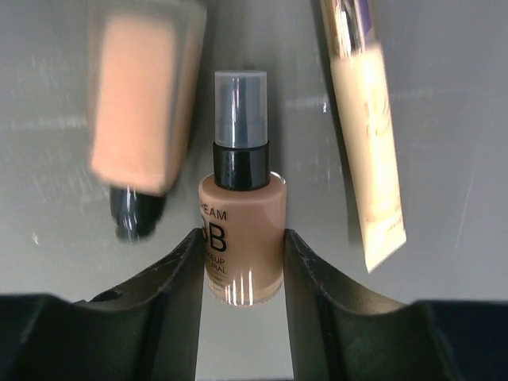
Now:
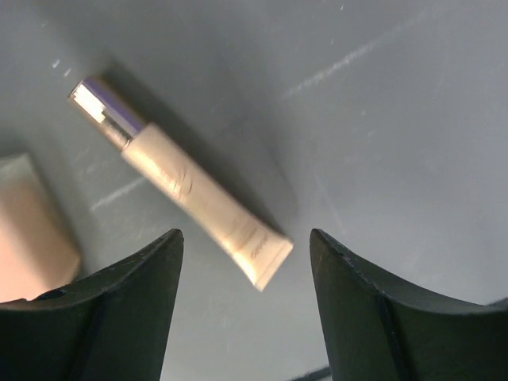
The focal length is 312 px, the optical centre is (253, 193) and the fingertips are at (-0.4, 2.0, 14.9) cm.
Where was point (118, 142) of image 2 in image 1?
[344, 46]
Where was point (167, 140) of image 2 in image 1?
[385, 69]
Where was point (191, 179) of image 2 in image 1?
[388, 123]
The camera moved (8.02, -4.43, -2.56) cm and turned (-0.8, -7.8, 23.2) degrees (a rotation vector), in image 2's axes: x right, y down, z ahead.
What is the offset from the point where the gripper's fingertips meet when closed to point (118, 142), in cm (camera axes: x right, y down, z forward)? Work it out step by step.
Same point in image 1: (344, 46)
Lens distortion: small
Without the rotation = (344, 46) rotated by (0.8, 7.8, -23.2) degrees = (321, 1)
Disparity in x = 321 - 118 = 203 px
Pixels from centre = 321 - 253 = 68 px
Depth = (focal length * move right - pixels from centre * move ahead) / disparity = (312 * 8.02 - 68 * (-2.56)) / 203 = (2502.24 - (-174.08)) / 203 = 2676.32 / 203 = 13.2 cm
Right of the camera = (x - centre x) * depth / focal length = (118 - 253) * 13.2 / 312 = -5.7 cm
Down from the camera = (y - centre y) * depth / focal length = (142 - 193) * 13.2 / 312 = -2.2 cm
Offset = (right, down, depth) - fingertips = (-5.7, -2.2, 13.2) - (-0.4, 2.0, 14.9) = (-5.3, -4.2, -1.7) cm
If I closed now, would that point be between the fingertips? no
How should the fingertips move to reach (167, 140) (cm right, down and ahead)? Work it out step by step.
Same point in image 1: (385, 69)
Lens distortion: small
Without the rotation = (385, 69) rotated by (0.8, 7.8, -23.2) degrees = (372, 3)
Disparity in x = 372 - 167 = 205 px
Pixels from centre = 372 - 253 = 119 px
Depth = (focal length * move right - pixels from centre * move ahead) / disparity = (312 * 8.02 - 119 * (-2.56)) / 205 = (2502.24 - (-304.64)) / 205 = 2806.88 / 205 = 13.7 cm
Right of the camera = (x - centre x) * depth / focal length = (167 - 253) * 13.7 / 312 = -3.8 cm
Down from the camera = (y - centre y) * depth / focal length = (140 - 193) * 13.7 / 312 = -2.3 cm
Offset = (right, down, depth) - fingertips = (-3.8, -2.3, 13.7) - (-0.4, 2.0, 14.9) = (-3.4, -4.3, -1.2) cm
If I closed now, would that point be between the fingertips? no
